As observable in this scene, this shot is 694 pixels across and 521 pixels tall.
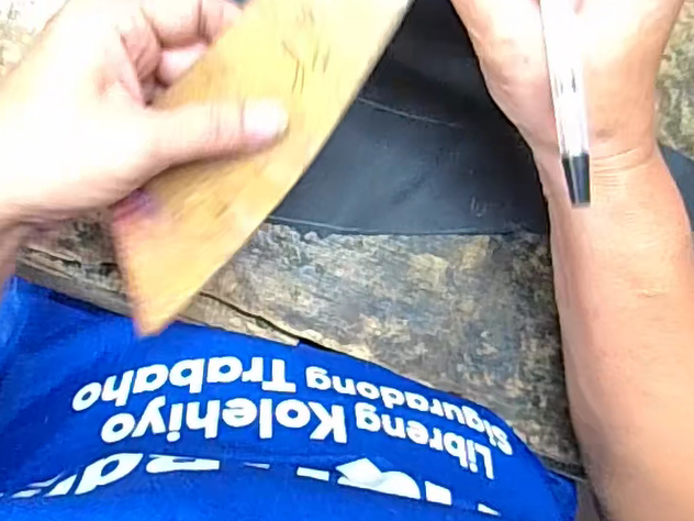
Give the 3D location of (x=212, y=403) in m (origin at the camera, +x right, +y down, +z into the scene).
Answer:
(-0.057, 0.059, 0.272)

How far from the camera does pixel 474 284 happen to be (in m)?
0.341

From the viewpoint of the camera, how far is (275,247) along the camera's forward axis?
1.053 feet

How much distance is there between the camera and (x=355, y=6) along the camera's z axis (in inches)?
8.63

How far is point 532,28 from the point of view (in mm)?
205

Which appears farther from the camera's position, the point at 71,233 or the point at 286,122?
the point at 71,233

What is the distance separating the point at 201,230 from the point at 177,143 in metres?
0.043

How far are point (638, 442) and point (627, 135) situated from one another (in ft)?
0.401

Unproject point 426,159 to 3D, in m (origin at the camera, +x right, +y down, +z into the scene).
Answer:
(0.038, -0.052, 0.332)

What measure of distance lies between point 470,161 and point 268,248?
0.111m

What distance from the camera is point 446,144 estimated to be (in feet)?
1.090

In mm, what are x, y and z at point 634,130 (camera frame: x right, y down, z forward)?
(94, -44, 227)

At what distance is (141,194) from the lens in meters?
0.238

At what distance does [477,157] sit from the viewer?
33.5 centimetres

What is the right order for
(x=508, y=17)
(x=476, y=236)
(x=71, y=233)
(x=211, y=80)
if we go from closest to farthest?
(x=508, y=17), (x=211, y=80), (x=71, y=233), (x=476, y=236)

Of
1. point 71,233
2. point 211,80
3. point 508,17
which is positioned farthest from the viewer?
point 71,233

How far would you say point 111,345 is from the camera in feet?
1.003

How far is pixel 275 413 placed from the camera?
0.891 ft

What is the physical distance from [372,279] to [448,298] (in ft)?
0.131

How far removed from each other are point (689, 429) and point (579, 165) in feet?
0.399

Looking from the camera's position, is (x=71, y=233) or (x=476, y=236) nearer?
(x=71, y=233)

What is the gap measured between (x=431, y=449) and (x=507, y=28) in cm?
17.2

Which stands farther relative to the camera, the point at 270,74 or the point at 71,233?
the point at 71,233
